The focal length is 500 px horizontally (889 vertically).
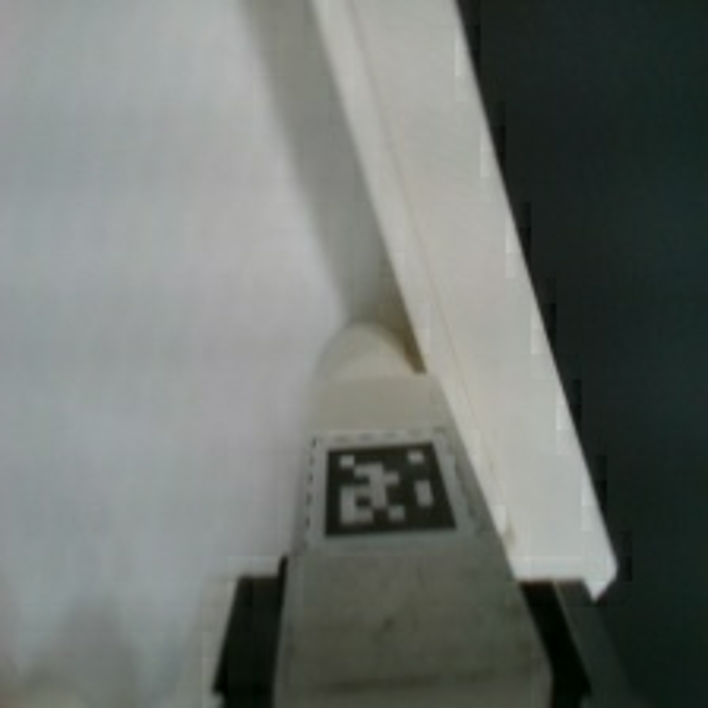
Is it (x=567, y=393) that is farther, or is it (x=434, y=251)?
(x=567, y=393)

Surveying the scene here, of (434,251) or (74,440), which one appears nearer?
(434,251)

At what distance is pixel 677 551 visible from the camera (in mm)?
160

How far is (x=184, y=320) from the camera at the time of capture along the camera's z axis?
142 mm

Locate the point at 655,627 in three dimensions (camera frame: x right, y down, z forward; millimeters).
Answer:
(96, 51, 162)

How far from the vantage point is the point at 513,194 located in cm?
14.5

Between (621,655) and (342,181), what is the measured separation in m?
0.12

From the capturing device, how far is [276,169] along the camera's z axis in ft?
0.46

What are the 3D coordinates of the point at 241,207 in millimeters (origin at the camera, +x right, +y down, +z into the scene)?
(-33, -22, 140)

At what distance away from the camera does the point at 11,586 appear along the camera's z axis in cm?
14.8

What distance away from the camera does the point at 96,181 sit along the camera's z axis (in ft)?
0.45

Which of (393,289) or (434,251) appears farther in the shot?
(393,289)

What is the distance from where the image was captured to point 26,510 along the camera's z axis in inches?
5.75

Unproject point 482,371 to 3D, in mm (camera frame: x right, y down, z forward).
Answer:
(30, 3, 122)

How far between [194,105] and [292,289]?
3.8cm

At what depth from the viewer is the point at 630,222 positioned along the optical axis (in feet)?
0.48

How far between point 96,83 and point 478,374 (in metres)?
0.11

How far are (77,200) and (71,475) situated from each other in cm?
4.5

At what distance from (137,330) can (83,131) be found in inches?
1.30

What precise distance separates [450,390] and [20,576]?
5.09 inches

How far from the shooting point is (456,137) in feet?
0.38
